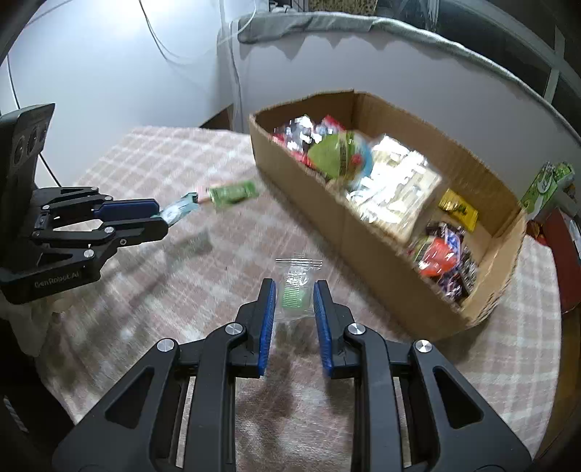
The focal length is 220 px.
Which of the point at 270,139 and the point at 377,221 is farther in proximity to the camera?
the point at 270,139

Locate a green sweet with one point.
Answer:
[296, 275]

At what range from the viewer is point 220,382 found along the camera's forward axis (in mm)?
52

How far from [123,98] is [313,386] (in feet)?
1.917

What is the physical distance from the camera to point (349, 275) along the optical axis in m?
0.167

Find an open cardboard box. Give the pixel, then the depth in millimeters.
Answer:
[374, 247], 122 millimeters

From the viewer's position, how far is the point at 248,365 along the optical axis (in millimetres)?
65

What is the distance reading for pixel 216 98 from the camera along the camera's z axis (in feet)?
2.022

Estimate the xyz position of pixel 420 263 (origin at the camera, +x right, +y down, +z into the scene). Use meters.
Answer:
(0.088, 0.023, 0.134)

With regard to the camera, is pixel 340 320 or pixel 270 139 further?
pixel 270 139

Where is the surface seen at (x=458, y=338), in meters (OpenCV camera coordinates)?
(0.133, 0.087, 0.125)

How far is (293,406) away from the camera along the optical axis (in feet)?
0.358

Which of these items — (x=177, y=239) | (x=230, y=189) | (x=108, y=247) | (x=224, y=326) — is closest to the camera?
(x=224, y=326)

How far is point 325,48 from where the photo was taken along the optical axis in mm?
455

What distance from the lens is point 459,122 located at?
43.6cm

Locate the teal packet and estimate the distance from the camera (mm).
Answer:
(178, 210), 160 mm

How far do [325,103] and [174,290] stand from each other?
0.861ft

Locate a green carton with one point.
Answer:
(541, 187)

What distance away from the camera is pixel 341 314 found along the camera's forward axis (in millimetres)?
89

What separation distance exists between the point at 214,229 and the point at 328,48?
57.4 centimetres

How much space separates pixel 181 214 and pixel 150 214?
0.109 feet
